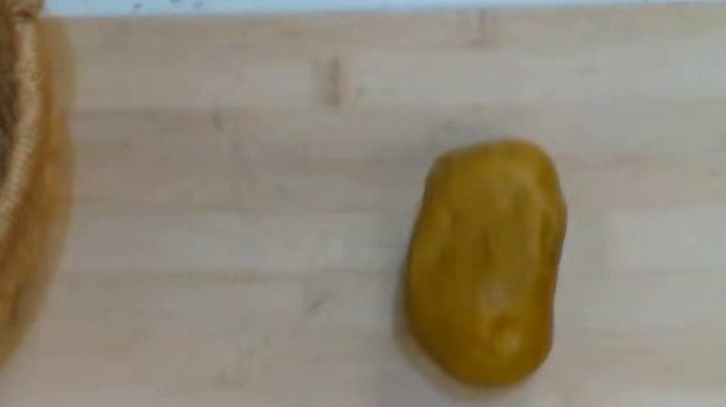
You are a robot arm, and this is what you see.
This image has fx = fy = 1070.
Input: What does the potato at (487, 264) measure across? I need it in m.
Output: I'd estimate 0.054 m.
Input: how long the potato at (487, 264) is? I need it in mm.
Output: Estimated 92 mm.
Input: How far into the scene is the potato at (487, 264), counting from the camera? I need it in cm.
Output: The potato at (487, 264) sits about 38.0 cm away.
